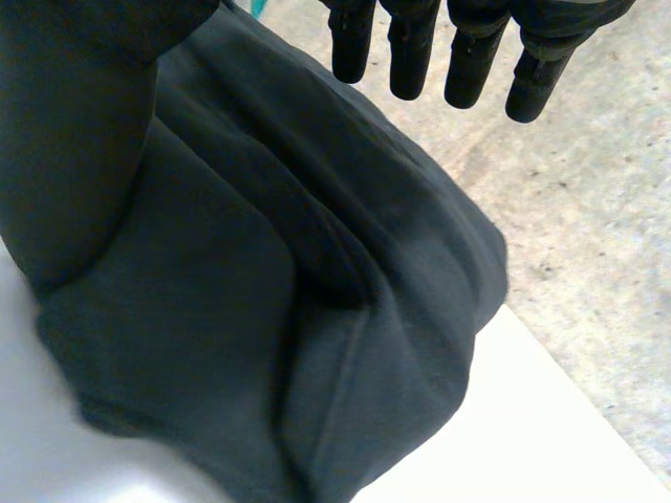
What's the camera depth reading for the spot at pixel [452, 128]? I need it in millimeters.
629

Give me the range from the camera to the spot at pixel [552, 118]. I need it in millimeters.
568

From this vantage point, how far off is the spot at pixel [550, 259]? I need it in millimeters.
571

